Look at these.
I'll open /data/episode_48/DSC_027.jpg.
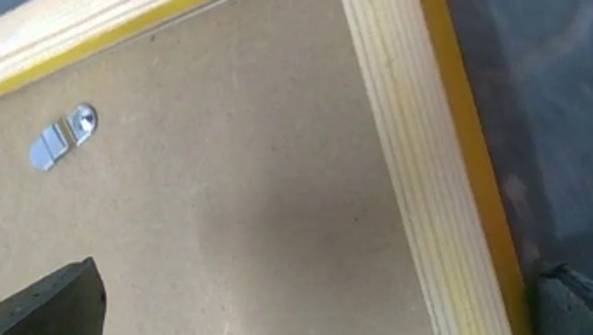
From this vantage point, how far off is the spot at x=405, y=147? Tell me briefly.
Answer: Approximately 149 millimetres.
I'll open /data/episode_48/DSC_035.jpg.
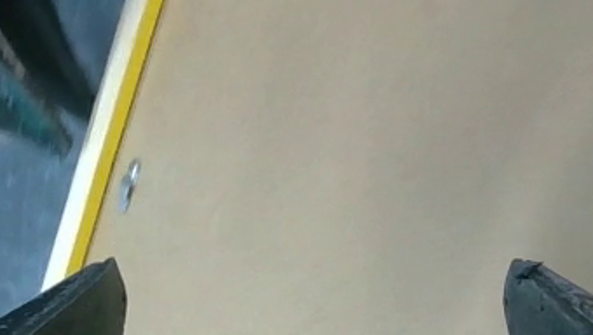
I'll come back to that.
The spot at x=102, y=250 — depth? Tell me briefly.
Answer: Roughly 346 millimetres.
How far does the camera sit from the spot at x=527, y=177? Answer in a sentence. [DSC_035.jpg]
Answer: It's about 214 millimetres away.
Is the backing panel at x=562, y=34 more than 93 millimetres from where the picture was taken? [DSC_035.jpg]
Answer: Yes.
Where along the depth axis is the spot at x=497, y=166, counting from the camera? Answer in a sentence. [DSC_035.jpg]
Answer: Its depth is about 220 millimetres.
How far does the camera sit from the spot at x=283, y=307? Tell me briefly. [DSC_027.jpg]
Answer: About 171 millimetres from the camera.
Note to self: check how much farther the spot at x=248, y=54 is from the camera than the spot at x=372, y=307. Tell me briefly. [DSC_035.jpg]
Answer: 50 millimetres.
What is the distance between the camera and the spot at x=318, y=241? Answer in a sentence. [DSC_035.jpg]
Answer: I'd say 258 millimetres.
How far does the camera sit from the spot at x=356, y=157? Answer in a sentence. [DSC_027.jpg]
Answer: That's 161 millimetres.
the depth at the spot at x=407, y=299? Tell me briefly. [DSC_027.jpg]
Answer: About 157 millimetres.
